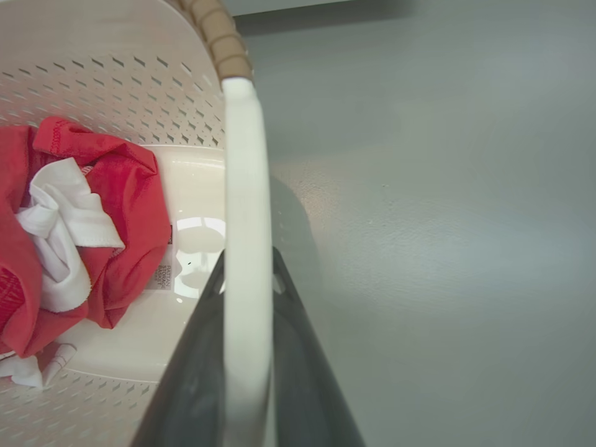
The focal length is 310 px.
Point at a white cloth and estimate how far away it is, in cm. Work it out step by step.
Position in the image: (66, 222)
Opposite edges: (51, 163), (88, 295)
Apparent span = sqrt((88 - 51)^2 + (295 - 163)^2) = 137 px
Physical span ≈ 8.2 cm
Distance = focal length * physical span / apparent span = 310 * 8.2 / 137 = 18.6 cm
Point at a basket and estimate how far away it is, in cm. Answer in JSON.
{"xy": [127, 66], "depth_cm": 15.2}
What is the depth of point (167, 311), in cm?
23.5
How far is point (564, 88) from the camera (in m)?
0.18
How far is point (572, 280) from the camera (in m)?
0.18
